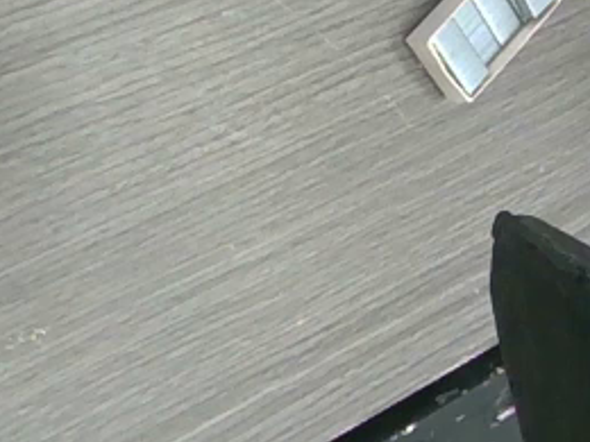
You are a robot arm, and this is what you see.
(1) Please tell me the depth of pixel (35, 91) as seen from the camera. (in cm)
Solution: 27.7 cm
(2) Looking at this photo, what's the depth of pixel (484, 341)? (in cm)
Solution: 38.5 cm
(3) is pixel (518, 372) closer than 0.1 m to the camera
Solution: no
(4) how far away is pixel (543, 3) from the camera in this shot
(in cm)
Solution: 35.1 cm
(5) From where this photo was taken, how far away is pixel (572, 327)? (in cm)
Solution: 11.7 cm
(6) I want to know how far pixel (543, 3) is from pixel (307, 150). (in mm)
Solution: 103 mm
